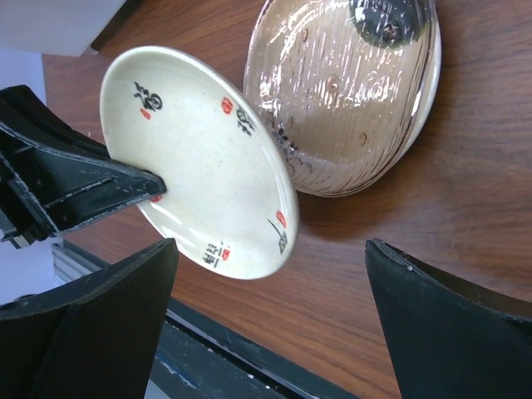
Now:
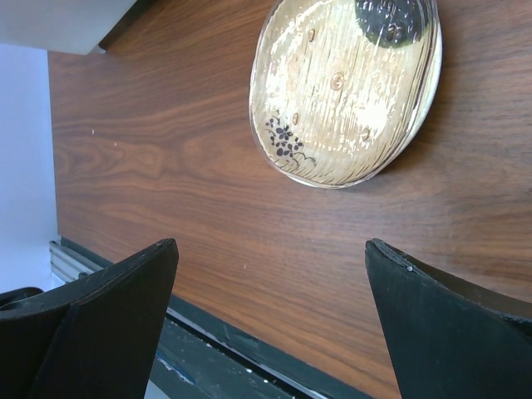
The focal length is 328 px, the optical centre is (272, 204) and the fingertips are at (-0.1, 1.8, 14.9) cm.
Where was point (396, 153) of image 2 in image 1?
[396, 159]
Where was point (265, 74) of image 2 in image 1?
[258, 76]
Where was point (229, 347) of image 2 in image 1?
[231, 352]
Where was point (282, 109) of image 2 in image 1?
[276, 112]
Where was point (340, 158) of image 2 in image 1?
[337, 164]
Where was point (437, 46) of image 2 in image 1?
[436, 46]
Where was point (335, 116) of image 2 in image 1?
[331, 120]
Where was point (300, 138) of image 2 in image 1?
[296, 142]
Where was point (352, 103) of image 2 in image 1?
[348, 106]
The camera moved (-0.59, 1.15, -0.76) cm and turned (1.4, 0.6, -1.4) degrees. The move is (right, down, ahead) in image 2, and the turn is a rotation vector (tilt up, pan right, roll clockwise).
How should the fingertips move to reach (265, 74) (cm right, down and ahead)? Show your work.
Match in image 1: (258, 76)
Lens distortion: small
With the camera's turn undone = (258, 76) rotated by (-1.4, -0.6, 1.4) degrees = (258, 85)
Disparity in y = 85 − 74 = 11 px
Pixels from centre = 85 − 204 = -119 px
Depth = (focal length × move down − pixels from centre × move ahead) ÷ disparity = (328 × 1.15 − (-119) × (-0.76)) ÷ 11 = (377.2 − 90.44) ÷ 11 = 286.76 ÷ 11 = 26.1 cm
Right of the camera = (x − centre x) × depth ÷ focal length = (265 − 272) × 26.1 ÷ 328 = -0.6 cm
Down from the camera = (y − centre y) × depth ÷ focal length = (74 − 204) × 26.1 ÷ 328 = -10.3 cm
Offset = (right, down, depth) − fingertips = (-0.6, -10.3, 26.1) − (-0.1, 1.8, 14.9) = (-0.5, -12.1, 11.2) cm
Between the fingers? no
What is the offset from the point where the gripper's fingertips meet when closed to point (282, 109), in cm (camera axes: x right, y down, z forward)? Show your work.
Match in image 1: (276, 112)
Lens distortion: small
With the camera's turn undone = (276, 112) rotated by (-1.4, -0.6, 1.4) degrees = (275, 121)
Disparity in y = 121 − 109 = 12 px
Pixels from centre = 121 − 204 = -83 px
Depth = (focal length × move down − pixels from centre × move ahead) ÷ disparity = (328 × 1.15 − (-83) × (-0.76)) ÷ 12 = (377.2 − 63.08) ÷ 12 = 314.12 ÷ 12 = 26.2 cm
Right of the camera = (x − centre x) × depth ÷ focal length = (282 − 272) × 26.2 ÷ 328 = 0.8 cm
Down from the camera = (y − centre y) × depth ÷ focal length = (109 − 204) × 26.2 ÷ 328 = -7.6 cm
Offset = (right, down, depth) − fingertips = (0.8, -7.6, 26.2) − (-0.1, 1.8, 14.9) = (0.9, -9.4, 11.3) cm
Between the fingers? no
